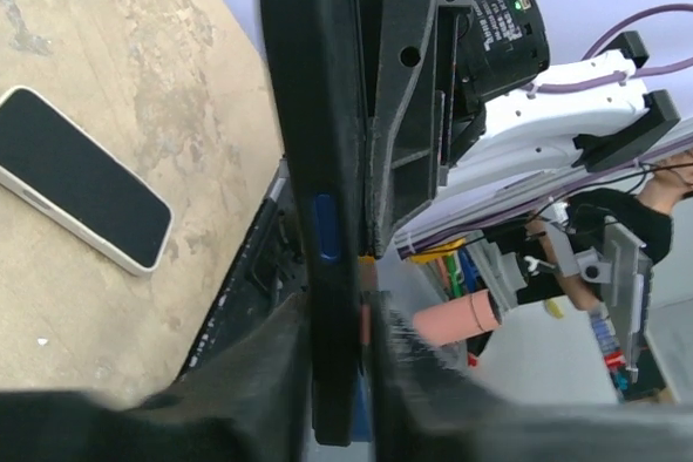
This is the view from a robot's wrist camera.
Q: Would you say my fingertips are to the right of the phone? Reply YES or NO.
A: YES
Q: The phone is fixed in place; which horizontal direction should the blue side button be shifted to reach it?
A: left
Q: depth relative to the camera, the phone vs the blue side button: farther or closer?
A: farther
